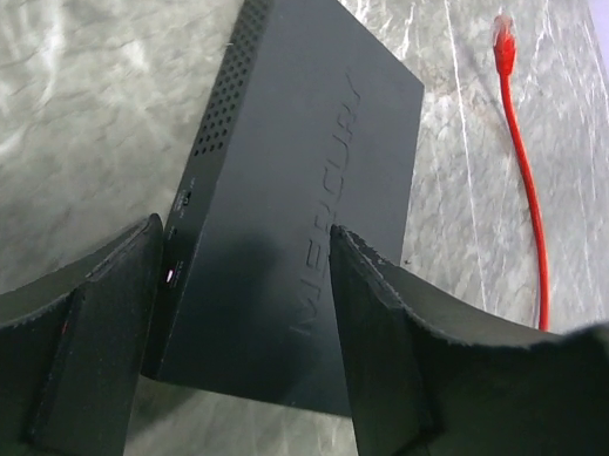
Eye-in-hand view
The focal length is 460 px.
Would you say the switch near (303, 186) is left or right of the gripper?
Right.

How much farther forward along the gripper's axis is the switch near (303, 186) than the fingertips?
~0.9 in.

